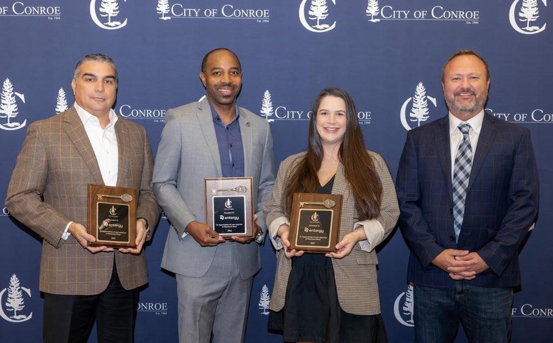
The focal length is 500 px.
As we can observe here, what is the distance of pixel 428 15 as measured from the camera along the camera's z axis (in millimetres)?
3789

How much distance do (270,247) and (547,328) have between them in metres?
2.25

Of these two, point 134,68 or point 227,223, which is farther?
point 134,68

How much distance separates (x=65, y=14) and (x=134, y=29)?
53cm

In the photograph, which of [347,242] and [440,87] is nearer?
[347,242]

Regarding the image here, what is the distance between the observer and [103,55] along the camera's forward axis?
3.08 m

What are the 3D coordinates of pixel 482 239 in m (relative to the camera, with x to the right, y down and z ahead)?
(1.19, 0.39, 2.92)

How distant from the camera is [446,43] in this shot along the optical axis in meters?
3.80

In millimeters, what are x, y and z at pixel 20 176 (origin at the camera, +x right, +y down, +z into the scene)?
(-1429, 30, 2812)

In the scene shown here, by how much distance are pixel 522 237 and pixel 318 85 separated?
1764mm

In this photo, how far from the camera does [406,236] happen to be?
120 inches

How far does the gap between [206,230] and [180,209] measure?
219mm

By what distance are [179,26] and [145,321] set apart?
229 centimetres

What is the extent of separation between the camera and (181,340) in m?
3.14

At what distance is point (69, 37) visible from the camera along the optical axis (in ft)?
12.3

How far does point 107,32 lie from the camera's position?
375 centimetres

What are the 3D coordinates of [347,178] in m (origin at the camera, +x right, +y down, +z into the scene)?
(0.40, 0.04, 2.85)

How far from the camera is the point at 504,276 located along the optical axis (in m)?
2.91

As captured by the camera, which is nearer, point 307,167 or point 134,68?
point 307,167

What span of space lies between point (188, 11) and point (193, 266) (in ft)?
6.22

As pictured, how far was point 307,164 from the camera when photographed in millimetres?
2988
